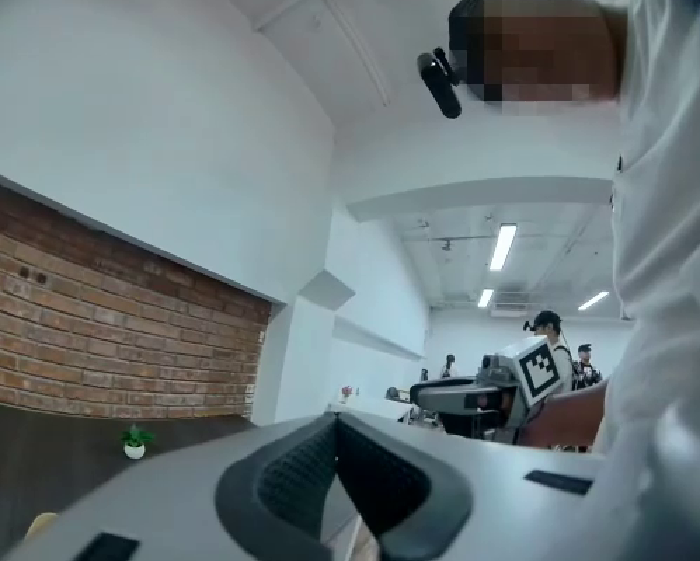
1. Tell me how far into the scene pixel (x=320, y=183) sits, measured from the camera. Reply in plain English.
Estimated at 1.52 metres.
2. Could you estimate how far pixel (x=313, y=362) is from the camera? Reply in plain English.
Depth: 1.22 metres.
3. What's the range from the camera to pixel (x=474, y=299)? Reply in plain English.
Around 5.01 metres.
